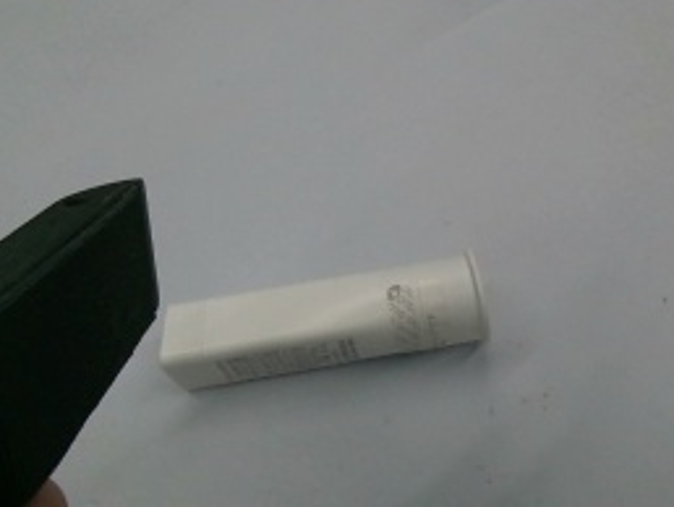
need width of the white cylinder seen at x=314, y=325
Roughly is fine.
2 cm.
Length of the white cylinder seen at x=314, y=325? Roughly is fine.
9 cm.
